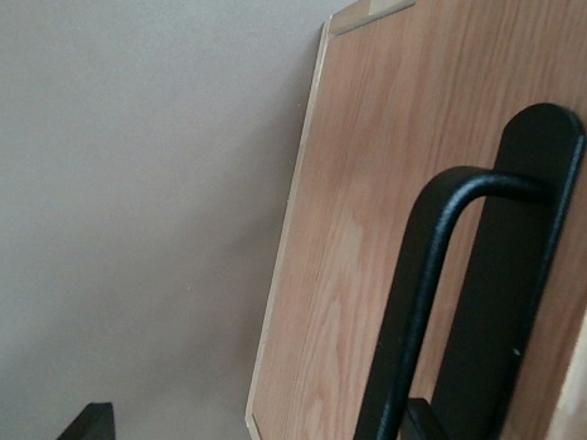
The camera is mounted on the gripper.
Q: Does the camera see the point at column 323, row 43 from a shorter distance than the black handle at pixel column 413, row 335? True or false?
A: False.
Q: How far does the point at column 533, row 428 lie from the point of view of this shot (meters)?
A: Close to 0.130 m.
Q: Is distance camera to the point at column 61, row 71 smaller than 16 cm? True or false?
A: False.
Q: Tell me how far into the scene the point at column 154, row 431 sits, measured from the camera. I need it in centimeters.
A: About 39.8 cm from the camera.
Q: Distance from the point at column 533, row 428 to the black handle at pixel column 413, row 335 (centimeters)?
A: The distance is about 4.0 cm.
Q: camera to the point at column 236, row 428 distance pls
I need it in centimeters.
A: Estimated at 41.9 cm.
